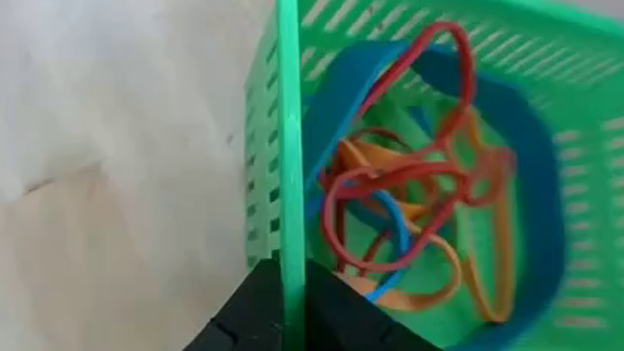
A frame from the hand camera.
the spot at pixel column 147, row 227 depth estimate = 193 mm.
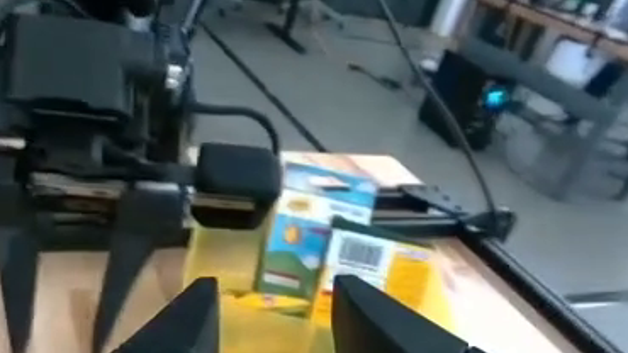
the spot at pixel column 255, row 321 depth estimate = 345 mm.
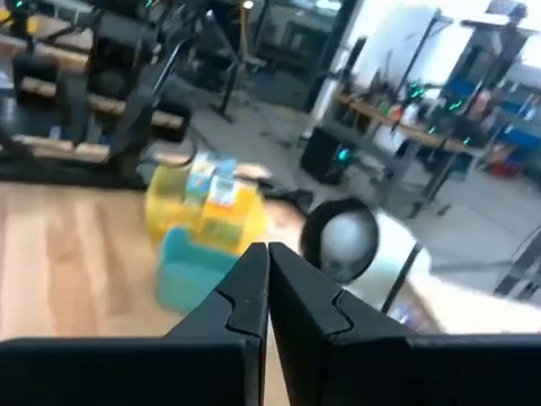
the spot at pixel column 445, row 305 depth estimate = 379 mm.
